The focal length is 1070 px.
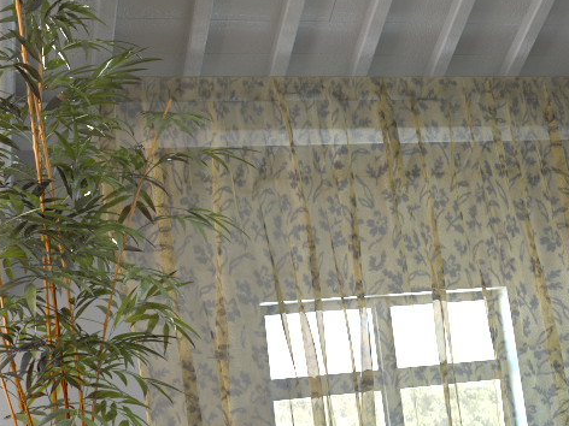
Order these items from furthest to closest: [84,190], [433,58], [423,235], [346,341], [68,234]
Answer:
[346,341] → [423,235] → [433,58] → [84,190] → [68,234]

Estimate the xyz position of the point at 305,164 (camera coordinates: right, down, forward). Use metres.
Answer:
(0.22, -0.50, 10.89)

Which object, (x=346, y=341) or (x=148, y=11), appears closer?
(x=148, y=11)

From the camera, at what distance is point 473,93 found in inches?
425

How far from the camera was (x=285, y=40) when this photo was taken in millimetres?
5063

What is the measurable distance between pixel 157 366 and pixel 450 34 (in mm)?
6259

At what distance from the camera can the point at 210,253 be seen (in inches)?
431

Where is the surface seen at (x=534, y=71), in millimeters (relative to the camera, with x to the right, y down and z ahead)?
(1343, -760, 5709)

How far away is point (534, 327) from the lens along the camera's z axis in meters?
10.3

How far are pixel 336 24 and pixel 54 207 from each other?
8.07ft

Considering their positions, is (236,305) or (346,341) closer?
(236,305)

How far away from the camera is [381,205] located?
10.8 meters

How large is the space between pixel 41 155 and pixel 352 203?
37.7 feet

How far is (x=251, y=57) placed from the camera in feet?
17.0

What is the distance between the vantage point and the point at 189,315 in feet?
35.5

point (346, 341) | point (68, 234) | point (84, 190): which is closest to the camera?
point (68, 234)

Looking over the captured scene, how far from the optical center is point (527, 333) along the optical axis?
1028 centimetres

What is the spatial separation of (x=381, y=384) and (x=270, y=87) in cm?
322

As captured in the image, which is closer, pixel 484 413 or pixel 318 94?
pixel 484 413

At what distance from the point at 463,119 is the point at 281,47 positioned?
5.91 meters

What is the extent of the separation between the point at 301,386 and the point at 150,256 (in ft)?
6.77

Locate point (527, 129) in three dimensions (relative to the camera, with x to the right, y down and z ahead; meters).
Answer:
(2.43, -0.84, 10.64)

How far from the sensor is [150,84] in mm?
11116
